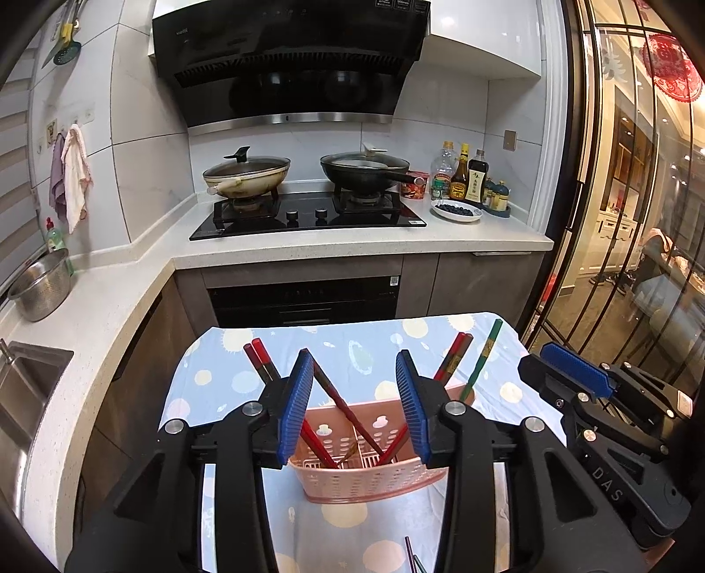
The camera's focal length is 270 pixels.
Is the point at x=567, y=196 farther from the camera than the point at x=358, y=472, or is it the other way around?

the point at x=567, y=196

Can you measure the point at x=419, y=199 to the point at x=347, y=302?

approx. 601 mm

I want to know how far the point at x=567, y=199 is from the camera.

approx. 789 mm

Checking: how far is the point at x=512, y=199 from my camera right now?

approx. 1046 mm

the depth at the point at x=531, y=413?

approx. 353 mm

